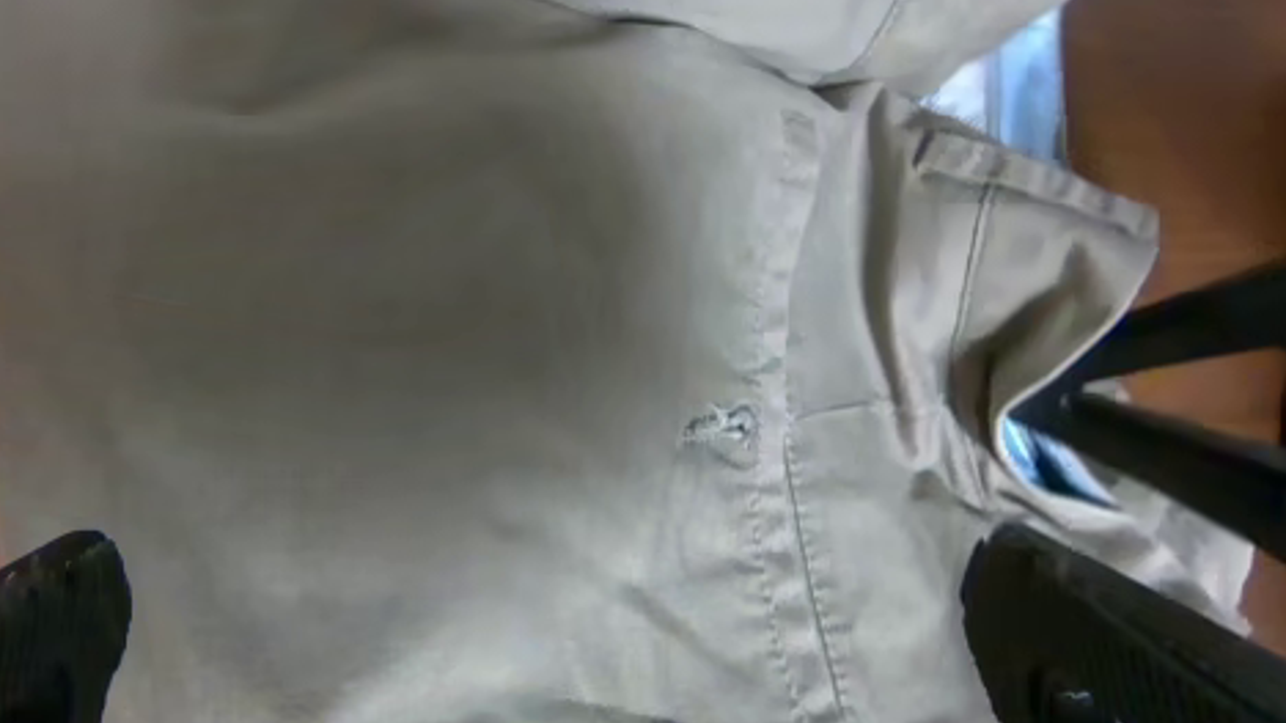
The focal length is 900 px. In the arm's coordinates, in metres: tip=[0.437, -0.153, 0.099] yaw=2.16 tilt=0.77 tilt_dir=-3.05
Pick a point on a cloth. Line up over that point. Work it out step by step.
Cloth: pixel (528, 317)
Going straight down, the gripper lands at: (333, 505)
Error right in the picture ≈ 0.043 m
Error up in the picture ≈ 0.043 m
Picture right, in the arm's axes = (cos(yaw), sin(yaw)) = (cos(2.16), sin(2.16)) = (-0.556, 0.831)
Picture up, in the arm's axes = (-sin(yaw), cos(yaw)) = (-0.831, -0.556)
Move = error right × picture right + error up × picture up = 0.043 × (-0.556, 0.831) + 0.043 × (-0.831, -0.556) = (-0.060, 0.012) m
New position = tip + move = (0.437, -0.153) + (-0.060, 0.012) = (0.377, -0.141) m
Distance to move = √((-0.060)² + 0.012²) = 0.061 m
Lined up before the move (within 0.02 m)? 0.061 ≥ 0.02, so no
